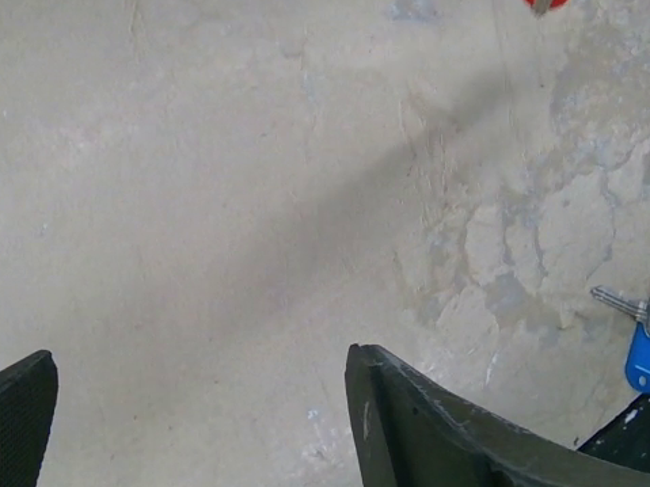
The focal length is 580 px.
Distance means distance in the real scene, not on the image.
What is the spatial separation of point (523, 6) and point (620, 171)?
0.111m

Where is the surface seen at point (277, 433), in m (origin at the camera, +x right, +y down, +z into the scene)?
(-0.023, 0.090, 0.273)

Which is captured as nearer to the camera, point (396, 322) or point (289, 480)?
point (289, 480)

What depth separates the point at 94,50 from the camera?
0.277 metres

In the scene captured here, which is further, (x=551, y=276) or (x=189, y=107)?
(x=551, y=276)

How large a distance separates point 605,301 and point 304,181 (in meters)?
0.179

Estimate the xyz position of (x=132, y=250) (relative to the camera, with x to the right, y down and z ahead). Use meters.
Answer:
(-0.091, 0.003, 0.266)

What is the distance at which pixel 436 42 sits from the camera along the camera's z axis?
13.33 inches

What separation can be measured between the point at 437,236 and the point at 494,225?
34 mm

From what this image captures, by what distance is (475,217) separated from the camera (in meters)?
0.326

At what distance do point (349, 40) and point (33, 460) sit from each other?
0.890ft

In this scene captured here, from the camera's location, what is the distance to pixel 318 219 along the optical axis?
0.977ft

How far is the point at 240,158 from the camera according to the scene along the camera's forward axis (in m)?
0.291

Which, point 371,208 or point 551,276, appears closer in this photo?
point 371,208

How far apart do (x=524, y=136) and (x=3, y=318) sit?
28.9cm

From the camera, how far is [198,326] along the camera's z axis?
0.270m

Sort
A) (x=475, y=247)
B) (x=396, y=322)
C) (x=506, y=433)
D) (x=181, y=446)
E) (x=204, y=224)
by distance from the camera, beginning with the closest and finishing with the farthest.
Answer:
(x=506, y=433) < (x=181, y=446) < (x=204, y=224) < (x=396, y=322) < (x=475, y=247)

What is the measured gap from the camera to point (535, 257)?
0.333 metres

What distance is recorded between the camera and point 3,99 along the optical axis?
0.259 meters

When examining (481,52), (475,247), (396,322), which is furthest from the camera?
(481,52)

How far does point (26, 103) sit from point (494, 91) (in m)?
0.250

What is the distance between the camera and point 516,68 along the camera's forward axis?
352 mm

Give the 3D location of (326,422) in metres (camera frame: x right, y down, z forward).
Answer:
(0.000, 0.086, 0.281)
